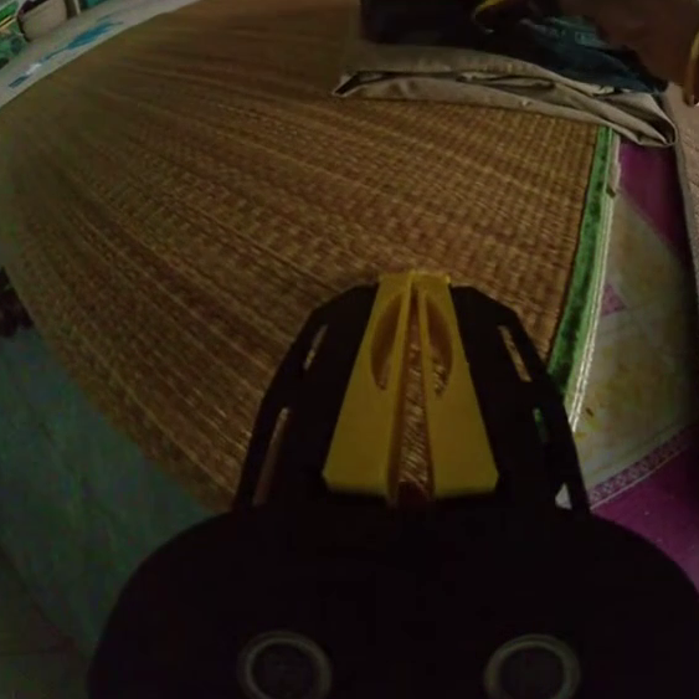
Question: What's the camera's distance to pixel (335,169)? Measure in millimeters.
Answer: Roughly 281 mm from the viewpoint.

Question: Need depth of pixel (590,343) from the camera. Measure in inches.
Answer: Approximately 7.9 in.

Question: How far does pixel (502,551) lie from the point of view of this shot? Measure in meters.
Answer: It's roughly 0.049 m from the lens.

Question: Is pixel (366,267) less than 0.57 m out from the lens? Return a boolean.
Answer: true

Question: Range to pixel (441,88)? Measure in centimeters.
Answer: I'd estimate 30.2 cm.

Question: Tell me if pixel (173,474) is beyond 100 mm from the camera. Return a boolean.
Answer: true

